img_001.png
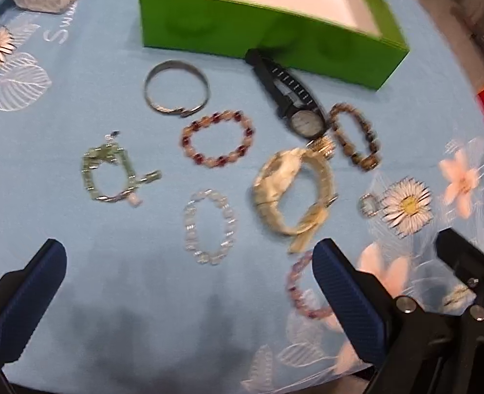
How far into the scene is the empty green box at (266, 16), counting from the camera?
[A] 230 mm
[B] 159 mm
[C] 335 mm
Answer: [A] 230 mm
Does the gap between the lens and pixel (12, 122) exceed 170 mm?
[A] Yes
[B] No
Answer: [A] Yes
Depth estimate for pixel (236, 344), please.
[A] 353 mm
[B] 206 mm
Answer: [B] 206 mm
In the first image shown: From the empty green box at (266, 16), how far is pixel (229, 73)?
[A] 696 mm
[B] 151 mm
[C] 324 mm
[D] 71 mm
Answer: [D] 71 mm
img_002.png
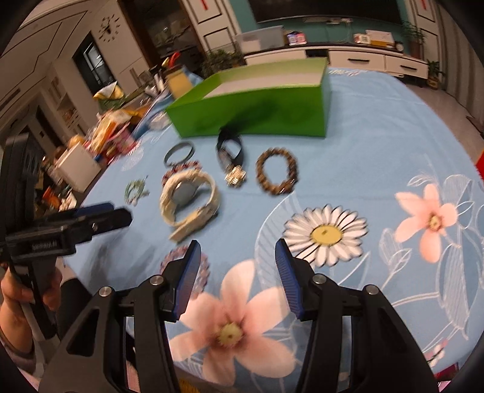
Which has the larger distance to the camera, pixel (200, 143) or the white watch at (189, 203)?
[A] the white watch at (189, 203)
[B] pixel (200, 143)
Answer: [B] pixel (200, 143)
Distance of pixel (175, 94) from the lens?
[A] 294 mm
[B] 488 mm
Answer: [B] 488 mm
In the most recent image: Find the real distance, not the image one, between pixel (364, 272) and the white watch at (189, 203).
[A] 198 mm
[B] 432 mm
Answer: [A] 198 mm
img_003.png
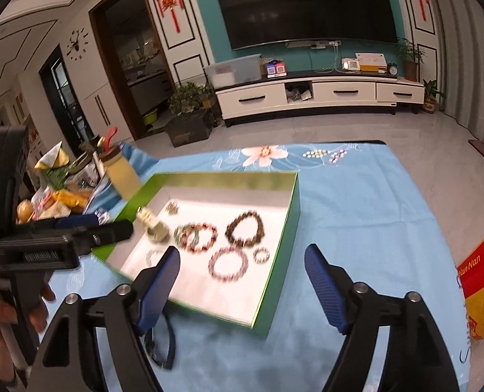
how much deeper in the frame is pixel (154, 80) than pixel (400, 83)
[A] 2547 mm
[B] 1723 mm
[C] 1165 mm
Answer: [B] 1723 mm
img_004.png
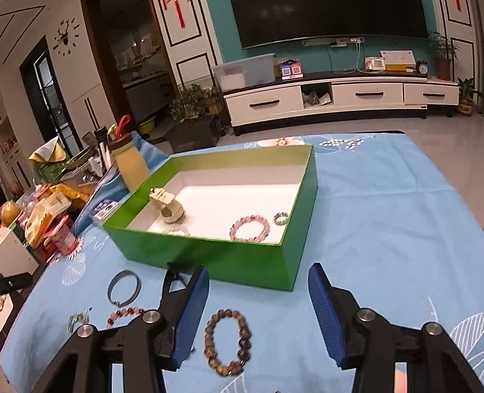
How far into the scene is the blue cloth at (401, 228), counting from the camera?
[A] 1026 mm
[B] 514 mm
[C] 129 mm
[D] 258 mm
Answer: [D] 258 mm
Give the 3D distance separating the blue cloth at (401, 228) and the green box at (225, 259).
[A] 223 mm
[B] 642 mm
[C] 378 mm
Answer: [A] 223 mm
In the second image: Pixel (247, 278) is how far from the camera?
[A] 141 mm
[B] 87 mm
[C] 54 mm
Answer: [A] 141 mm
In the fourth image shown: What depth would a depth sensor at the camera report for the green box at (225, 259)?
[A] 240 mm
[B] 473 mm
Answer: [A] 240 mm
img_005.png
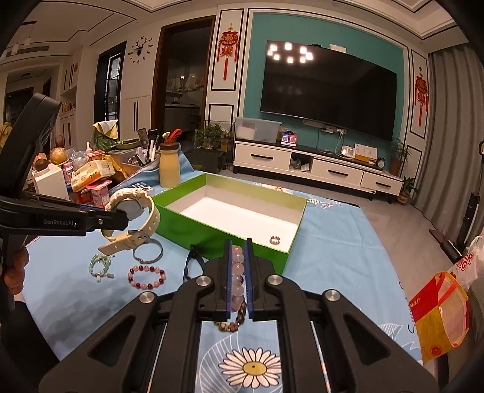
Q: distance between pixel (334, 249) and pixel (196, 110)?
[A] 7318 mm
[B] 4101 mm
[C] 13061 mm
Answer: [B] 4101 mm
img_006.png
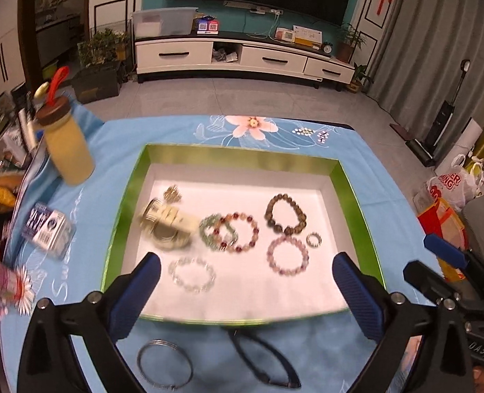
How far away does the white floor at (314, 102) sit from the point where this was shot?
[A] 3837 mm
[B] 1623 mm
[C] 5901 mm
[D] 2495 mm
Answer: [B] 1623 mm
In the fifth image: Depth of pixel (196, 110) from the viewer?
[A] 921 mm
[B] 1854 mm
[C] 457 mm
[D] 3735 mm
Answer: [D] 3735 mm
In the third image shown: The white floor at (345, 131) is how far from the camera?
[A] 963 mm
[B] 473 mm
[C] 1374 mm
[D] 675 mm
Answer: [C] 1374 mm
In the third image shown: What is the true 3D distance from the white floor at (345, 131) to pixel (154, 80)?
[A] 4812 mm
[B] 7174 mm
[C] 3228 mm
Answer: [C] 3228 mm
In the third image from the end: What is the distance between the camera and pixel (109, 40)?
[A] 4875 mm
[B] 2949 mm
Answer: [B] 2949 mm
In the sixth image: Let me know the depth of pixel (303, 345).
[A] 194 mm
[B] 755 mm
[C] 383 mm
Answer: [A] 194 mm
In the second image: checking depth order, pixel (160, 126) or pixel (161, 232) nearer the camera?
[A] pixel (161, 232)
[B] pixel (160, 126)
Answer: [A] pixel (161, 232)
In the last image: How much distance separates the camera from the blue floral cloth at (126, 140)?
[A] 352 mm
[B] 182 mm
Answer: [A] 352 mm
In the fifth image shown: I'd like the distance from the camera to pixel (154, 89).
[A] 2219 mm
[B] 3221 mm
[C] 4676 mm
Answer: [A] 2219 mm
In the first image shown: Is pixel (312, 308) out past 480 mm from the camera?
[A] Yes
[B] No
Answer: [B] No
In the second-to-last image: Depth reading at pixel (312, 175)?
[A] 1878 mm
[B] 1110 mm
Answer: [A] 1878 mm
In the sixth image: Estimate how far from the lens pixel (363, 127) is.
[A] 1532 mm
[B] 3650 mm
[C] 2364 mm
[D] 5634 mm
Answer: [A] 1532 mm
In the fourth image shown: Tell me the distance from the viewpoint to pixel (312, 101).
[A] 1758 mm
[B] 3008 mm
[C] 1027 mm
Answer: [A] 1758 mm
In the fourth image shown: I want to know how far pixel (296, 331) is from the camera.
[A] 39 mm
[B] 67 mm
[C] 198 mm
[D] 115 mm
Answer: [C] 198 mm
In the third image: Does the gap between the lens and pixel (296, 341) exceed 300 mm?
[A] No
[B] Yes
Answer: [A] No
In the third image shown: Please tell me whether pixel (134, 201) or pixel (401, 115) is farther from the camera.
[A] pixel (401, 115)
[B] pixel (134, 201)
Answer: [A] pixel (401, 115)
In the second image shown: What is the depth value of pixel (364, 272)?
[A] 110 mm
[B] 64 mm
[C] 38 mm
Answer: [A] 110 mm
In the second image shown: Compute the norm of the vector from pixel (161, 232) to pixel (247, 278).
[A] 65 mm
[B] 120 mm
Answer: [B] 120 mm
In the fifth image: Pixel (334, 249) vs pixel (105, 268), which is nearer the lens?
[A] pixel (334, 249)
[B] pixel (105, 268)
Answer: [B] pixel (105, 268)
